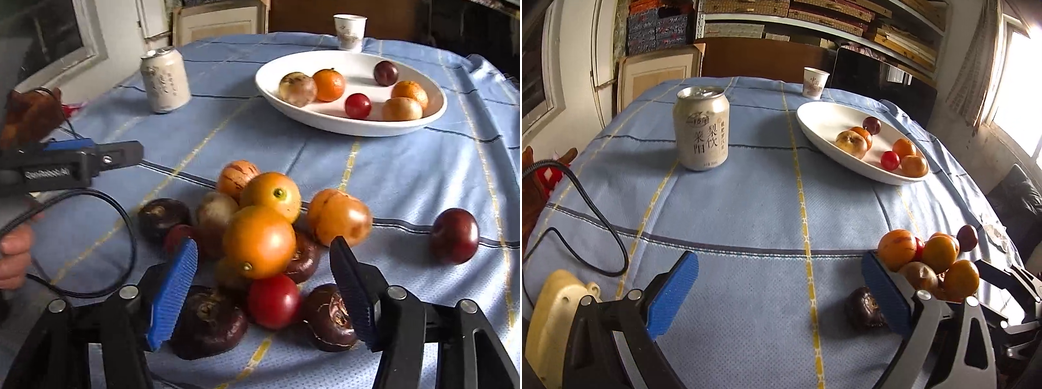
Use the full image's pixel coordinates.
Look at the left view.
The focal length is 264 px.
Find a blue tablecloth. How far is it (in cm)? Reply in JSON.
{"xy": [433, 183], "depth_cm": 21.4}
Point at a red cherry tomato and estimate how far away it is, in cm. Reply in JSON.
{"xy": [274, 301], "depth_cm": 12.5}
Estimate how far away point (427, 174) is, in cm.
22.4
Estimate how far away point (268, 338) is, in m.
0.129
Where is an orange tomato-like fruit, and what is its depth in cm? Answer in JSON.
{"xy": [259, 240], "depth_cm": 11.9}
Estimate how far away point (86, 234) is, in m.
0.201
